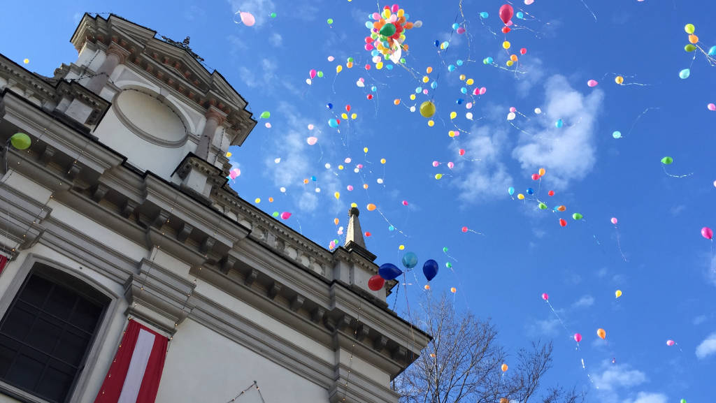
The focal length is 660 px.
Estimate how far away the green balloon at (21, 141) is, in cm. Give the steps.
Endpoints: (9, 141), (31, 141)
Actual span ≈ 36.1 cm
Span in the image = 31 - 9 = 22 px
Depth = focal length · actual span / span in the image = 660 · 36.1 / 22 = 1083.0 cm
